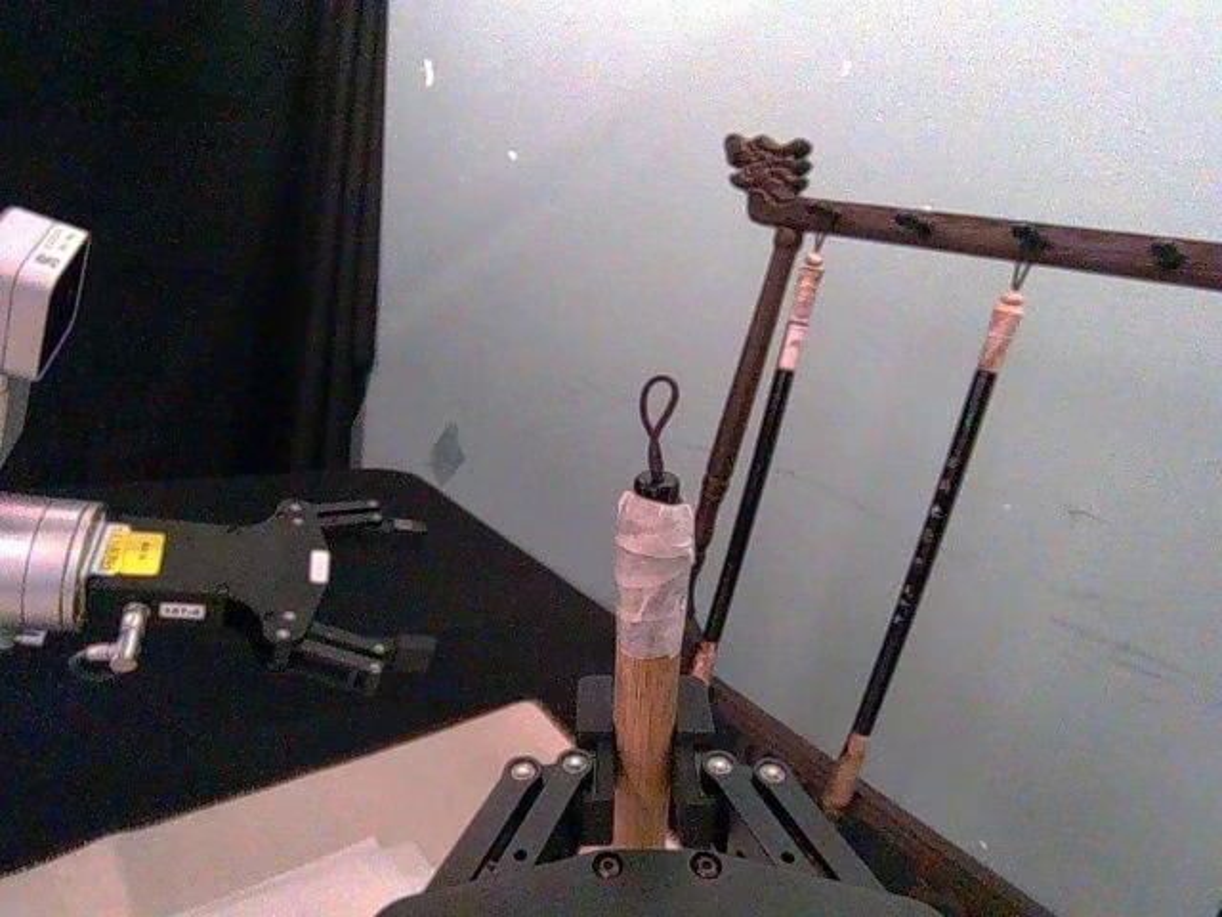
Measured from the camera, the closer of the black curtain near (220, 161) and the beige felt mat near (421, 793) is the beige felt mat.
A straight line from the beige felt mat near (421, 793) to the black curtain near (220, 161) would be 76.4 centimeters long.
